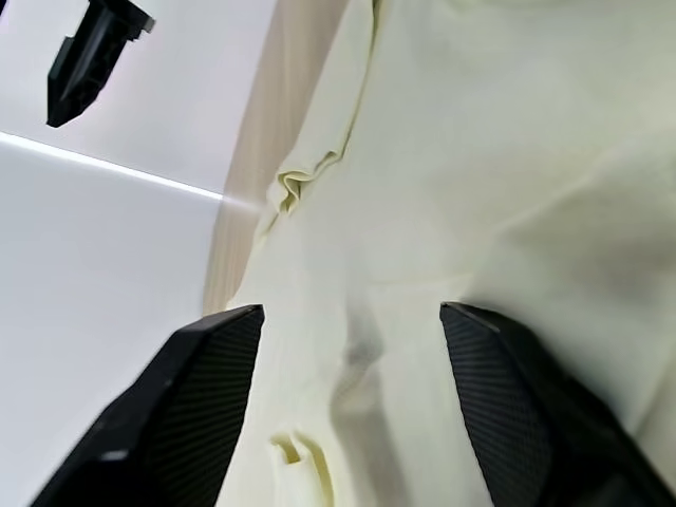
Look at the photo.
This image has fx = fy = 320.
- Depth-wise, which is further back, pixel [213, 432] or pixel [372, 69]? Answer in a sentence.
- I'd go with pixel [372, 69].
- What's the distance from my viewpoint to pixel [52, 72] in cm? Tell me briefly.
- About 21.2 centimetres from the camera.
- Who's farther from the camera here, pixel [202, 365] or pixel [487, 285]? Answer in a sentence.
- It would be pixel [487, 285].
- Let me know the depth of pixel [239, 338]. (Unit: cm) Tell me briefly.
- About 8.4 centimetres.
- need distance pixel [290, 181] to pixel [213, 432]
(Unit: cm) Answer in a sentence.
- I'd say 22.9 centimetres.
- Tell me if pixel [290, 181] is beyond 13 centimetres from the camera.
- yes
